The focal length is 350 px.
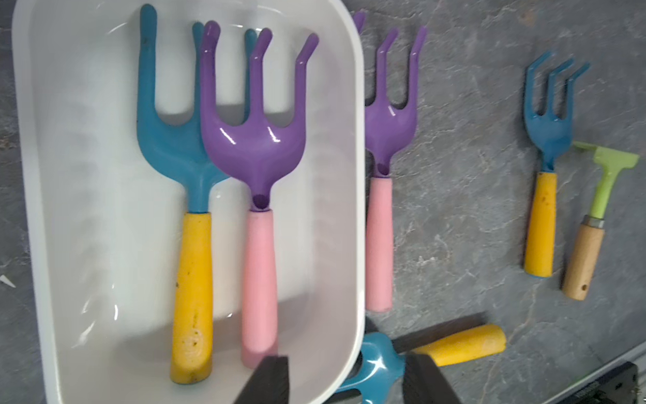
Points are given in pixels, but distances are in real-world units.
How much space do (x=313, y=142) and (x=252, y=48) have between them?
74 mm

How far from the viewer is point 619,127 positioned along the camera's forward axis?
0.40 meters

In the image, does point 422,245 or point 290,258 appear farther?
point 422,245

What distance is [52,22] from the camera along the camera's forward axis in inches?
6.31

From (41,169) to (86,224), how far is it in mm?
67

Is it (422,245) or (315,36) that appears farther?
(422,245)

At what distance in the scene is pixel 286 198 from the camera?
0.26 m

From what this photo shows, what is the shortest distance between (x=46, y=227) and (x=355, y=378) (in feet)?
0.74

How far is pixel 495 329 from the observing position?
1.097 ft

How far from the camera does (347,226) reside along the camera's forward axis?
22.6 centimetres

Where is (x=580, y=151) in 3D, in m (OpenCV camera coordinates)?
(0.290, -0.053, 0.374)

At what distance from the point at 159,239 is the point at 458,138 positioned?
0.839 ft

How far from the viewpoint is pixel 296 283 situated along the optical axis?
0.28 metres

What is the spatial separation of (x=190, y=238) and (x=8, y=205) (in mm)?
100

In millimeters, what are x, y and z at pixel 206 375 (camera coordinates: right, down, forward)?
(-73, 102, 233)

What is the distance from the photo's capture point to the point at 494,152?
0.33m

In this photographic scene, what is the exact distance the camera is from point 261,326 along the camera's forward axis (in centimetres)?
24.1

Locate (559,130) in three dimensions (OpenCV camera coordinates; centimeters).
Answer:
(24.6, -7.0, 34.5)

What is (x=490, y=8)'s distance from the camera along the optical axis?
0.999ft

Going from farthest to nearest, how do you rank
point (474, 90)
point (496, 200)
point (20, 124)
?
point (496, 200) → point (474, 90) → point (20, 124)

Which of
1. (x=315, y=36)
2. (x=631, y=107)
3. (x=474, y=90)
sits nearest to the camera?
(x=315, y=36)

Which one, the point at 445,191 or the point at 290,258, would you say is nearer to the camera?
the point at 290,258

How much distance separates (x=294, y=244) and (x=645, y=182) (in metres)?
0.47
